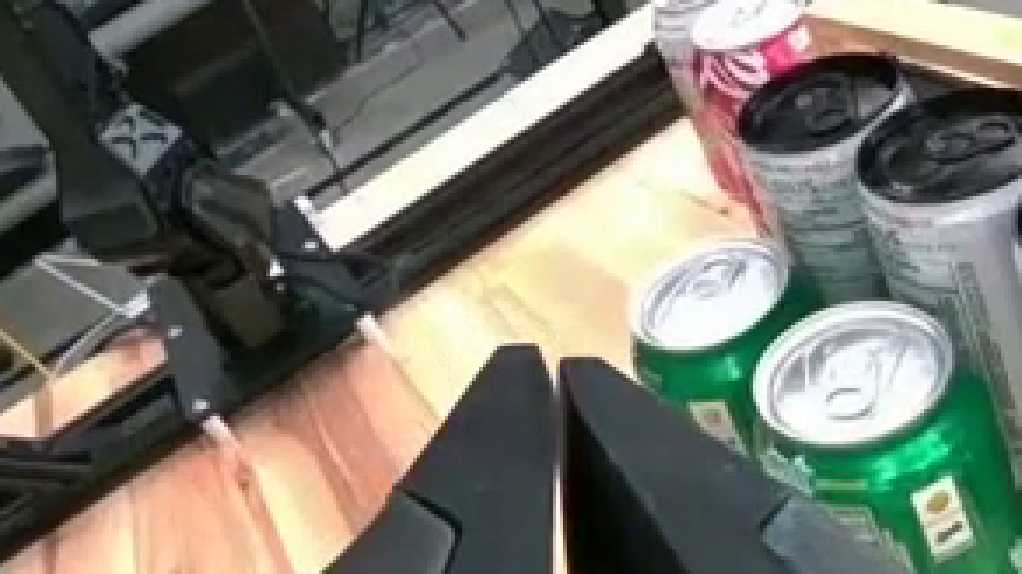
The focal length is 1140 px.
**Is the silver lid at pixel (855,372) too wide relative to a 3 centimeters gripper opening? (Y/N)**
Y

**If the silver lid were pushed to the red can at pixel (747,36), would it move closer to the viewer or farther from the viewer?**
farther

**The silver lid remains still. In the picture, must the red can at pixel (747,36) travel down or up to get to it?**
down

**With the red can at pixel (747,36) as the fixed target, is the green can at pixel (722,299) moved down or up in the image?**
up

